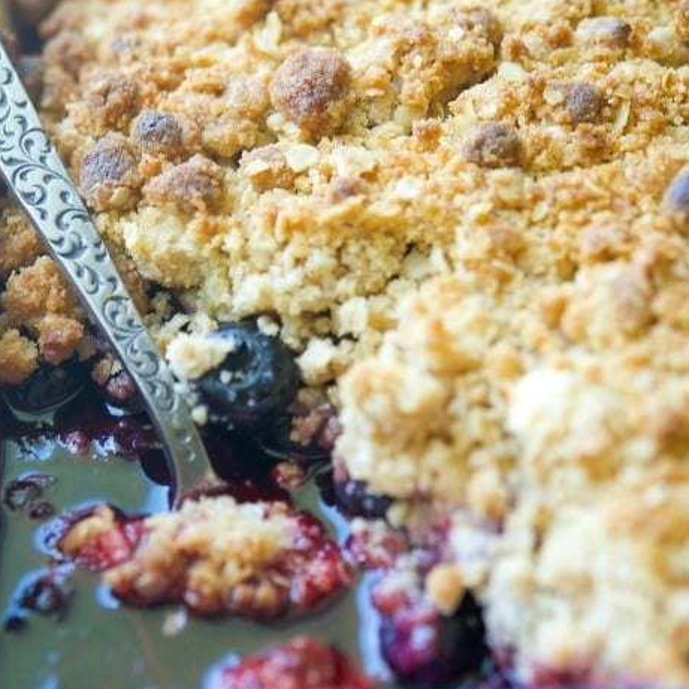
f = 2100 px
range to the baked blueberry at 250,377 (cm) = 30.0
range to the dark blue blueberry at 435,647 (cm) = 27.5
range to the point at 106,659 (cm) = 28.5
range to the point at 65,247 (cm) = 30.9
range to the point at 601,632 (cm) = 26.1
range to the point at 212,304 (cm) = 30.8
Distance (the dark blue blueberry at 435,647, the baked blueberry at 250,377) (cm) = 5.1
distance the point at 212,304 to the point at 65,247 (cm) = 2.3
